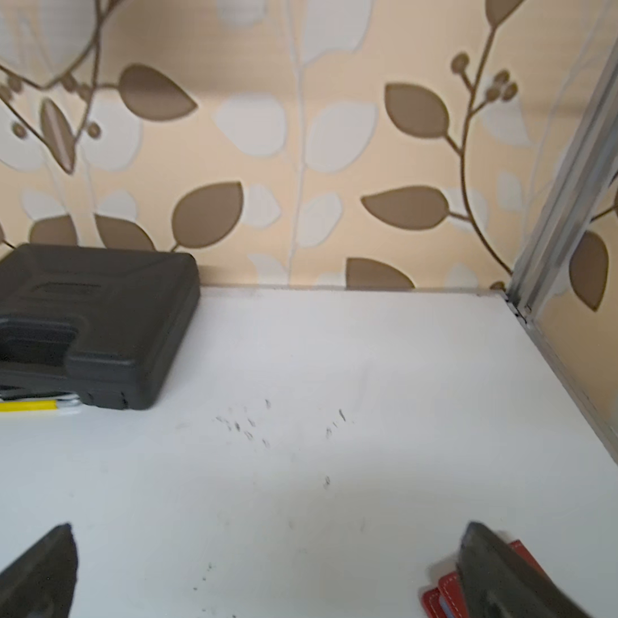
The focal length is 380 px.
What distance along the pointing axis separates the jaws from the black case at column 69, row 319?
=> 266 mm
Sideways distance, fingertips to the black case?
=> 186 mm to the left
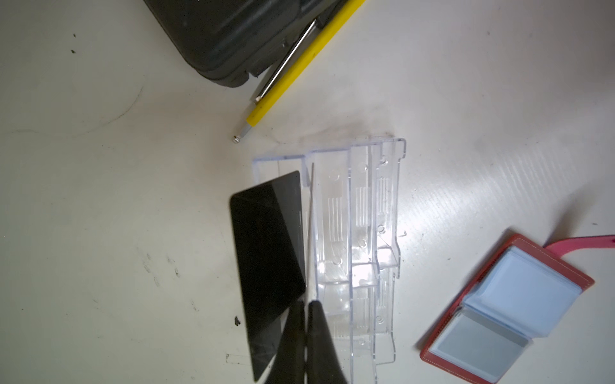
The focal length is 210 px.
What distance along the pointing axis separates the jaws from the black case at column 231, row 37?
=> 75 mm
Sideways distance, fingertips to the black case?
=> 40 mm to the left
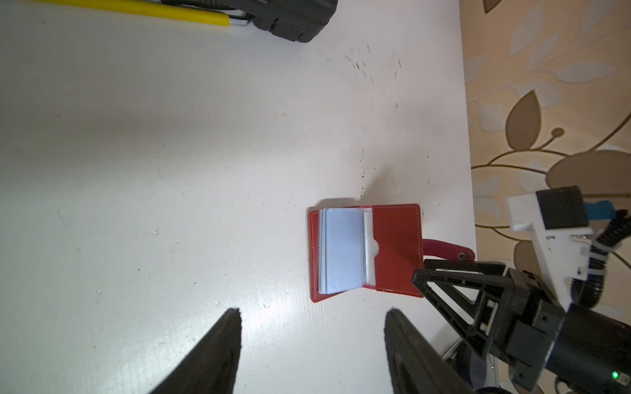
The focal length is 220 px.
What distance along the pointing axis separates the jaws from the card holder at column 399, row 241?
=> 148 mm
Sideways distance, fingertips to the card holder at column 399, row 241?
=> 101 mm to the right
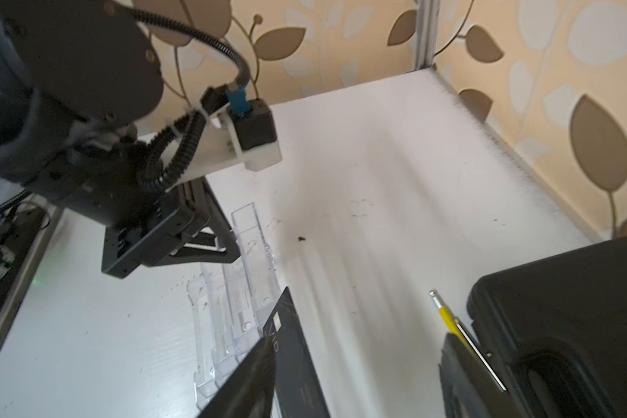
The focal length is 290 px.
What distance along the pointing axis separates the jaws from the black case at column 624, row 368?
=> 80 mm
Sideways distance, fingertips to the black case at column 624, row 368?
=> 205 mm to the right
